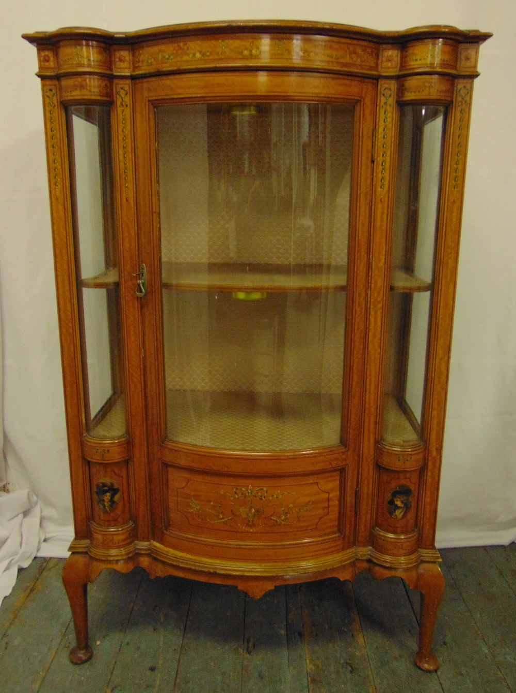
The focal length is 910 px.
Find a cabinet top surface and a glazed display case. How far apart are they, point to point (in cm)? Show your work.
Cabinet top surface: at (262, 27), depth ≈ 204.1 cm
Glazed display case: at (257, 298), depth ≈ 228.6 cm
Difference across the image ≈ 59.2 cm
Depth difference = 228.6 - 204.1 = 24.5 cm
Total distance = √(difference across the image² + depth difference²) = √(59.2² + 24.5²) = 64.1 cm
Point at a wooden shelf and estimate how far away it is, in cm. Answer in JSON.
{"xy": [253, 277], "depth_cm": 228.8}
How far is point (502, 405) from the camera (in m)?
2.922
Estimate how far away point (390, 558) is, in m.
2.350
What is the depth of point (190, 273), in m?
2.290
